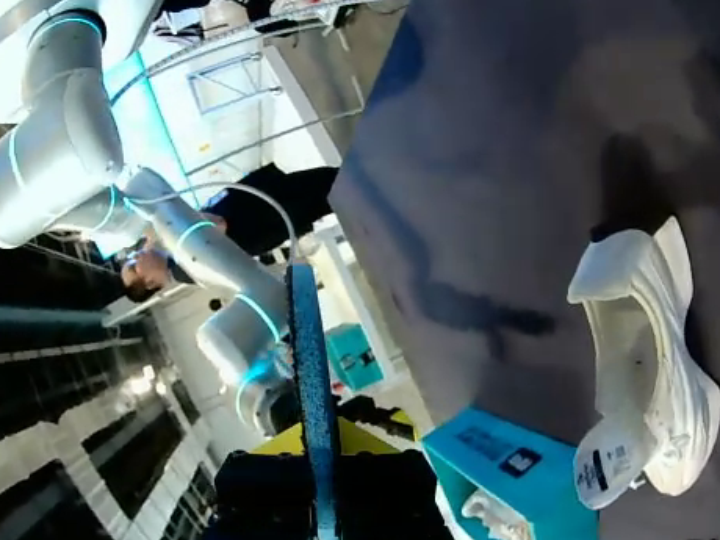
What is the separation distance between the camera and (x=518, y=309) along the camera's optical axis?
42.1 centimetres

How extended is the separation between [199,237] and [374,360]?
3.751 feet

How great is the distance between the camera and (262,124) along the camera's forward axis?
12.158ft

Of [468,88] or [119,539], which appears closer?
[468,88]

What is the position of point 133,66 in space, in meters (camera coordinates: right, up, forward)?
(-1.148, 1.119, 1.199)

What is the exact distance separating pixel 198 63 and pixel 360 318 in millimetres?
2821

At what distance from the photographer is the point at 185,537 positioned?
4009mm

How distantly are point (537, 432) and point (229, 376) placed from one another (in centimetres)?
51.7

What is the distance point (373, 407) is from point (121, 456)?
19.447 feet

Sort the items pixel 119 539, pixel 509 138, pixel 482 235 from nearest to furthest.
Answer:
1. pixel 509 138
2. pixel 482 235
3. pixel 119 539

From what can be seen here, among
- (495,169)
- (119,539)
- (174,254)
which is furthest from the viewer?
(119,539)

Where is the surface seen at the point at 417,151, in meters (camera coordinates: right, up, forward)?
(0.090, 0.184, 0.485)

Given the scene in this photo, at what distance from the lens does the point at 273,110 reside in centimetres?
321.6

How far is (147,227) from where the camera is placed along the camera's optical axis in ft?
1.836

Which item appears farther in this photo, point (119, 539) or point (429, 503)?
point (119, 539)

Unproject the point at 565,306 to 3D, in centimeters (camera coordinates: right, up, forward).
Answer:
(24.4, -3.8, 33.5)

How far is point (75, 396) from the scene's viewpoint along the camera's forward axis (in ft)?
11.140

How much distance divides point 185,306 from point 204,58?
5039mm

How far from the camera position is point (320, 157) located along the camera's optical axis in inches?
105.16

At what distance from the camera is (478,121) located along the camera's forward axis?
345mm

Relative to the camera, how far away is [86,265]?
4.862 meters

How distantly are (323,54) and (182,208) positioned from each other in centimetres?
212.4

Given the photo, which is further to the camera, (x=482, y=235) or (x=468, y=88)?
(x=482, y=235)
